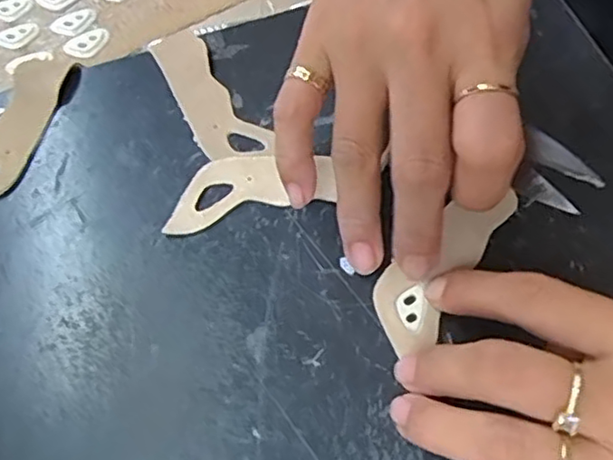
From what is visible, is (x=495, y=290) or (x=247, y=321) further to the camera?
(x=247, y=321)

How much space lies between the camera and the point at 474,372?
0.616ft

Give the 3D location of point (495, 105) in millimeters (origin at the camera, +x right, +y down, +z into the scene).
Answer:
(58, -38, 198)

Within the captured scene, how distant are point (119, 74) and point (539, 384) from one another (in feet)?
0.758

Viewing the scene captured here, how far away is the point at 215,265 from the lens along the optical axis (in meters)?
0.255

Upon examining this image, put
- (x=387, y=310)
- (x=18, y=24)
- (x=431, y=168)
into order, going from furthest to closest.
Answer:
(x=18, y=24)
(x=387, y=310)
(x=431, y=168)

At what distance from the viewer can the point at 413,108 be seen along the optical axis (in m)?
0.209

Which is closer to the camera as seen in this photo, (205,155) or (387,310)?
(387,310)

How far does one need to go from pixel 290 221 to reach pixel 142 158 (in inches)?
2.90

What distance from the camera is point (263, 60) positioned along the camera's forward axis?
30.6 cm

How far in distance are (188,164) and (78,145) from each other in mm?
53

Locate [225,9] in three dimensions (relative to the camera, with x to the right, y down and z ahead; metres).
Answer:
(-0.046, -0.123, 0.351)

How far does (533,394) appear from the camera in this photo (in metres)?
0.183

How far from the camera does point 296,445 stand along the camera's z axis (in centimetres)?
22.3

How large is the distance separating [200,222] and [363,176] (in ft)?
0.247

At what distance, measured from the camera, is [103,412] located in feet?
0.757

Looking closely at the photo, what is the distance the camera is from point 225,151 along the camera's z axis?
278mm

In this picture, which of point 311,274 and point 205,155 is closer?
point 311,274

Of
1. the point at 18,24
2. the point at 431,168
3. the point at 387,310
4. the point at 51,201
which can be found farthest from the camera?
the point at 18,24

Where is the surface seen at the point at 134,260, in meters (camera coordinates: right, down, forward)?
(-0.071, 0.012, 0.257)

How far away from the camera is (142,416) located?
229mm

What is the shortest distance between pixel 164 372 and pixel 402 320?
0.092 metres

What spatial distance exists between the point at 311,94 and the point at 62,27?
194 mm
